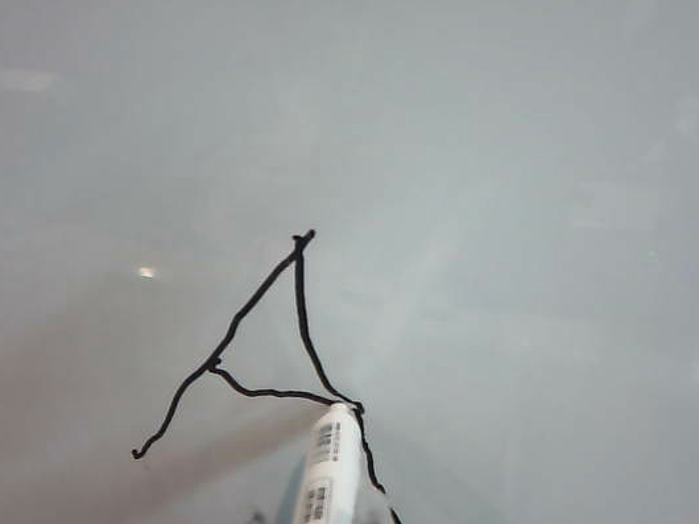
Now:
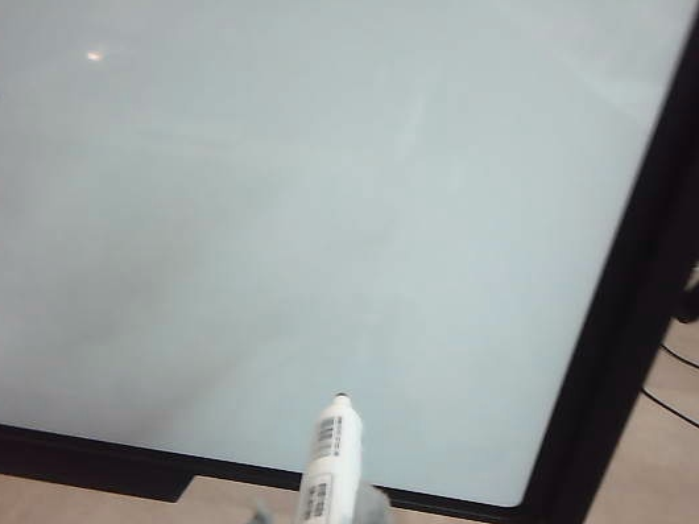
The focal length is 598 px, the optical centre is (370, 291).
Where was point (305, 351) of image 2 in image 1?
out of view
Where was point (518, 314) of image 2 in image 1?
out of view
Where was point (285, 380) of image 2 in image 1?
out of view
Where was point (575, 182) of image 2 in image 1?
out of view
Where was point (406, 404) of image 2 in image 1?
out of view
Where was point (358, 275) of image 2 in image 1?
out of view
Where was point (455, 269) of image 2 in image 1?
out of view
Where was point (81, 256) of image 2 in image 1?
out of view
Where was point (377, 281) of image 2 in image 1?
out of view
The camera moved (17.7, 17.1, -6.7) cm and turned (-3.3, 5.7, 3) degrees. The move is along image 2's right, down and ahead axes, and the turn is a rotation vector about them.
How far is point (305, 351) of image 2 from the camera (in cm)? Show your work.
Same point in image 1: out of view, so can't triangulate
Estimated depth: about 34.3 cm
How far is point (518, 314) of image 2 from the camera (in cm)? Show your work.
Same point in image 1: out of view, so can't triangulate
Estimated depth: about 31.7 cm
